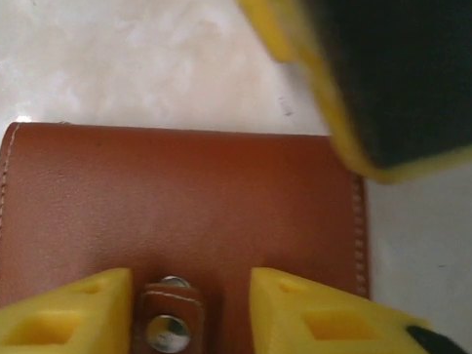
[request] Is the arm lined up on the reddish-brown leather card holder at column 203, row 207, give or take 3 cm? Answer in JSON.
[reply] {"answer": true}
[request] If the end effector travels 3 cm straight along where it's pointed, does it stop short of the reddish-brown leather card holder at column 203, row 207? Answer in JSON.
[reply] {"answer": false}
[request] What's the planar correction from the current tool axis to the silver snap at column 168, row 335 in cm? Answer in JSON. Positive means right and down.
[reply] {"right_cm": -0.6, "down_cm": 0.8}
